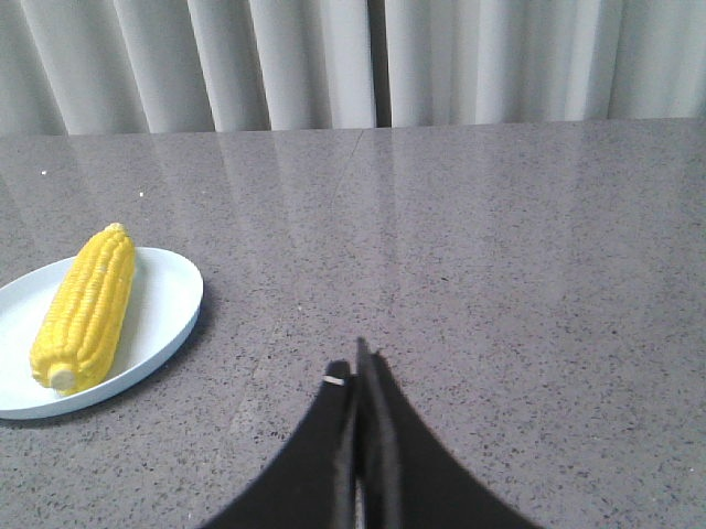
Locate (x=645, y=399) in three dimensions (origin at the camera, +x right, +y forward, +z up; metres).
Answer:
(0.171, 0.317, -0.085)

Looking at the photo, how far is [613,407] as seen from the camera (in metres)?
0.314

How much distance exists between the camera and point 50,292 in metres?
0.462

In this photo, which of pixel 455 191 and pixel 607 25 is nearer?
pixel 455 191

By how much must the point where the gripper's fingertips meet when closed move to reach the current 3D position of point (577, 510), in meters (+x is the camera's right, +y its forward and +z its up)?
(0.107, 0.148, -0.093)

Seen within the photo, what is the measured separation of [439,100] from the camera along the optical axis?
0.743 metres

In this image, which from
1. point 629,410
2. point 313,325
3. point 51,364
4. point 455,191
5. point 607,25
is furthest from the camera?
point 607,25

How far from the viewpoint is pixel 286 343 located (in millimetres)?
388

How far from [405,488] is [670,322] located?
367mm

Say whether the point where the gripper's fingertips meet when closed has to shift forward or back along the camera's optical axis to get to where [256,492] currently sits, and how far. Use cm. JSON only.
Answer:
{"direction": "back", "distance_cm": 4.7}

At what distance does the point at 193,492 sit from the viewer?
0.961 feet

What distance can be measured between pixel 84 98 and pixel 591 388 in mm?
797

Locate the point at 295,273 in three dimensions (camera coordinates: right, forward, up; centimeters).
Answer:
(-4.6, 46.2, -1.9)

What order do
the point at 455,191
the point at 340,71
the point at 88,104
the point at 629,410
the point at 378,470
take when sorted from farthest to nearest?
the point at 88,104, the point at 340,71, the point at 455,191, the point at 629,410, the point at 378,470

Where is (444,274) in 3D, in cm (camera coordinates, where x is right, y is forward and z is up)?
(7.7, 44.0, -1.9)

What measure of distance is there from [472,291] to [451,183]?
0.195 m

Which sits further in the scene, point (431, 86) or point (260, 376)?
point (431, 86)

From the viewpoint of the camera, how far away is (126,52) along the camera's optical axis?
0.784 meters

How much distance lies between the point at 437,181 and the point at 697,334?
29.7cm

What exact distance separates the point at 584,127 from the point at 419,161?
0.724ft

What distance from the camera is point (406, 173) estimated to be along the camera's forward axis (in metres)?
0.616

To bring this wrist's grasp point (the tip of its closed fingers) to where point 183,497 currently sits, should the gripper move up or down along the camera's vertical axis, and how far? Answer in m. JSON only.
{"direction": "down", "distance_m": 0.099}

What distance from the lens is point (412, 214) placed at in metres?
0.532

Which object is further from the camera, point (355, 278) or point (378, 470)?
point (355, 278)

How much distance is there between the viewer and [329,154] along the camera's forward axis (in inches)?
27.05

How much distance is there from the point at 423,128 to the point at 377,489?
0.696 meters

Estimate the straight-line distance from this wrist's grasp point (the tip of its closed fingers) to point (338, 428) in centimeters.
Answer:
3.3
